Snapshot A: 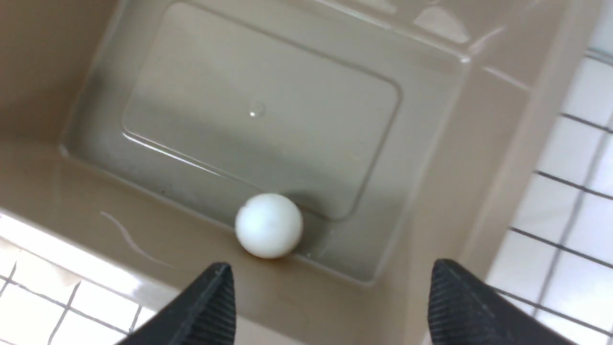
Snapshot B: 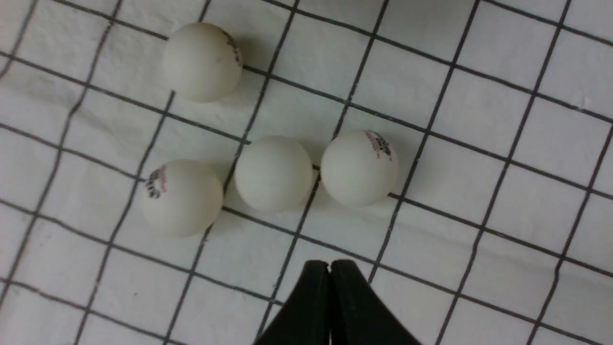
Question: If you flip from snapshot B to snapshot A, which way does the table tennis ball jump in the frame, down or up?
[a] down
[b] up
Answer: a

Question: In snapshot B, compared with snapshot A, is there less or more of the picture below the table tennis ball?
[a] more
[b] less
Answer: a

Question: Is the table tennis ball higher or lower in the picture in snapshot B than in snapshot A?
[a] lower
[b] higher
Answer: b

